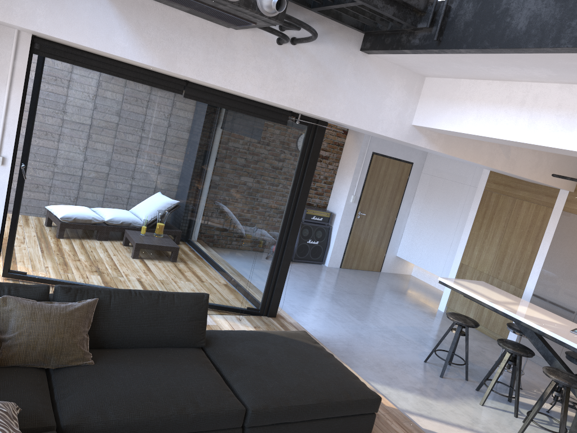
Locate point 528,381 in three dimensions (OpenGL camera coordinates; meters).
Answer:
(2.81, -1.83, -5.83)

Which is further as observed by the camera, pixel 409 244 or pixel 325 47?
pixel 409 244

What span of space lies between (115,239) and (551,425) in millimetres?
4529

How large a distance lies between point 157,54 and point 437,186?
6593mm

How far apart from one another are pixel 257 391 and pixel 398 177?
22.1ft

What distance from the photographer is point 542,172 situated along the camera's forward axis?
5931mm

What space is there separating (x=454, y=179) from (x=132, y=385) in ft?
23.8

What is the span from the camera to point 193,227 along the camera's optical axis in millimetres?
4785

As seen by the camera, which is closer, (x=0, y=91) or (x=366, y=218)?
(x=0, y=91)

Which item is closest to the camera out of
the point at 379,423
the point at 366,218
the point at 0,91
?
the point at 0,91

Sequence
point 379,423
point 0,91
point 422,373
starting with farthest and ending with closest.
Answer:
point 422,373
point 379,423
point 0,91

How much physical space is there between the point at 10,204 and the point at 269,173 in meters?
3.77

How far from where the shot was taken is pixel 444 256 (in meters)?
8.61

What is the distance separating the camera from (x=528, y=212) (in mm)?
6852

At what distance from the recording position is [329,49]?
13.3 ft

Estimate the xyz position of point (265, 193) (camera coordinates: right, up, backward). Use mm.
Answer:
(-228, 298, -4873)

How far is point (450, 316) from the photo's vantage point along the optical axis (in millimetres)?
5332

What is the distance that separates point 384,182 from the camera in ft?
29.2

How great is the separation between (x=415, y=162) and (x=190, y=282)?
5619 mm

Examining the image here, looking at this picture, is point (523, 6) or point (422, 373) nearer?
point (523, 6)

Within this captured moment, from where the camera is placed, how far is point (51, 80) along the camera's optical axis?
166 inches

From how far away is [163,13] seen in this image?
11.0 feet

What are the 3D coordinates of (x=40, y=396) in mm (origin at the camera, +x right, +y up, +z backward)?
(-1179, -816, -2373)
